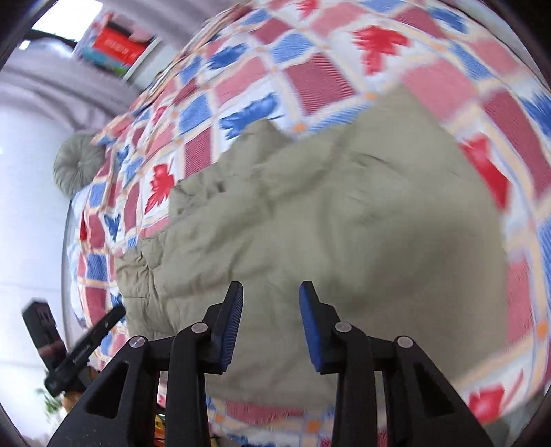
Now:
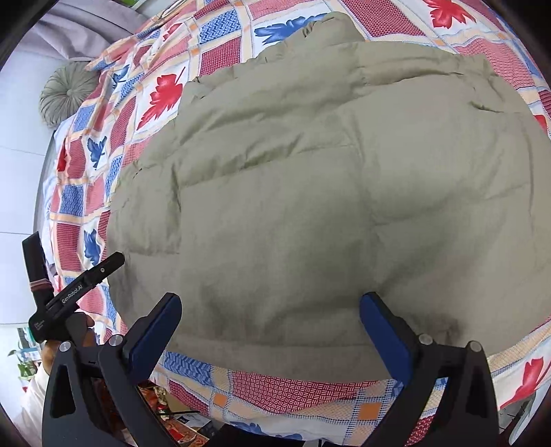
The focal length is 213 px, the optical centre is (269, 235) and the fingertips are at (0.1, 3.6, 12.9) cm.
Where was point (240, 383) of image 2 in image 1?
[231, 407]
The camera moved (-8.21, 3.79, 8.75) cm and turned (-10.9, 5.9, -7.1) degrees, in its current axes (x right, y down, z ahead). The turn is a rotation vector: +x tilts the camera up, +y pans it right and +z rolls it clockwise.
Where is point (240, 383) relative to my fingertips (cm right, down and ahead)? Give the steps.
Same point in image 1: (231, 407)
Lens distortion: too large to triangulate
Estimated depth ≈ 18.8 cm
Right of the camera ≈ -3.1 cm
Down from the camera ≈ 16.1 cm
Offset = (right, down, depth) − fingertips = (-3.1, 16.1, 18.8) − (0.1, 3.6, 12.9) = (-3.2, 12.5, 5.9) cm
Would the fingertips close on that exact spot? no
